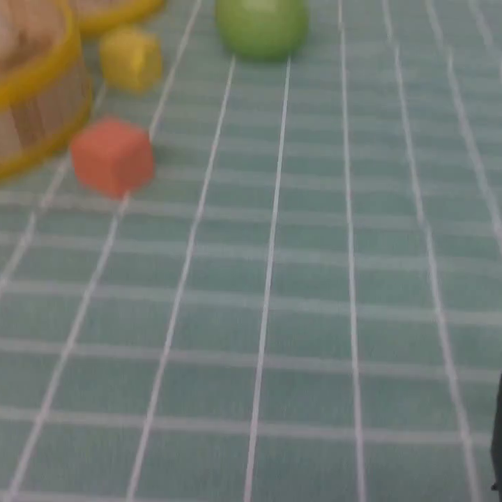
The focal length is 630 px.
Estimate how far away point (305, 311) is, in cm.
34.3
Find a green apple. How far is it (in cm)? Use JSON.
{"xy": [261, 25], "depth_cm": 53.3}
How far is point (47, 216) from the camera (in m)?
0.420
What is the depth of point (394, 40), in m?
0.598
